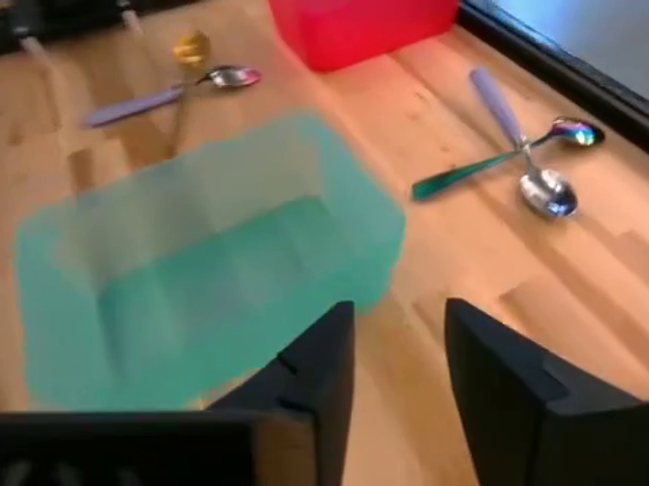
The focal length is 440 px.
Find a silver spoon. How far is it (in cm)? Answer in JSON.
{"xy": [548, 193], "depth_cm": 31.2}
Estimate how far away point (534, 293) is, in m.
0.272
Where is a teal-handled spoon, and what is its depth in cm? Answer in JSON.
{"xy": [572, 130], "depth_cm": 34.2}
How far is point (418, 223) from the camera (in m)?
0.311
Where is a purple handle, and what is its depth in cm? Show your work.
Position in the image: (115, 112)
Opposite edges: (84, 122), (182, 91)
Apparent span = √((182 − 84)² + (122 − 91)²) = 103 px
Physical span ≈ 9.2 cm
Distance from the camera = focal length × physical span / apparent span = 440 × 9.2 / 103 = 39.3 cm
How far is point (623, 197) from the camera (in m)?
0.317
